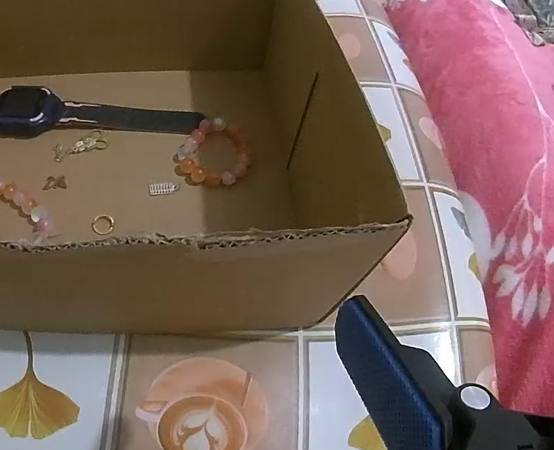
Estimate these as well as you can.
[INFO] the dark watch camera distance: 27cm
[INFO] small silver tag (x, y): (160, 189)
